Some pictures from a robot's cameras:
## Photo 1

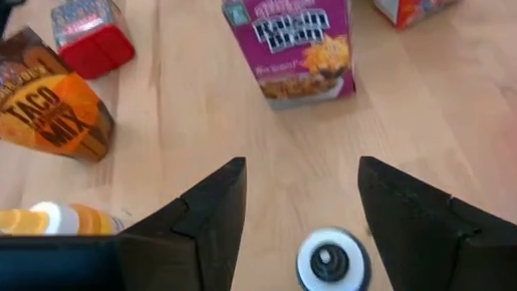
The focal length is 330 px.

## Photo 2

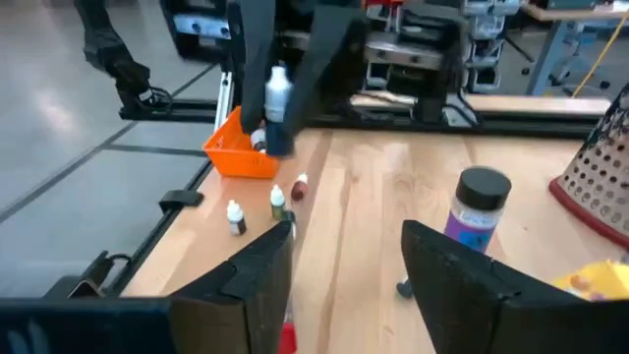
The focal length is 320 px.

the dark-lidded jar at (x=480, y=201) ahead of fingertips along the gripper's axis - 16.9 centimetres
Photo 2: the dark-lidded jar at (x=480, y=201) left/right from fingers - 13.9 centimetres right
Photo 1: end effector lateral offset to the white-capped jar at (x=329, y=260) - 2.8 centimetres right
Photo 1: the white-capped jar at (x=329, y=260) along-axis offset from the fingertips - 7.0 centimetres
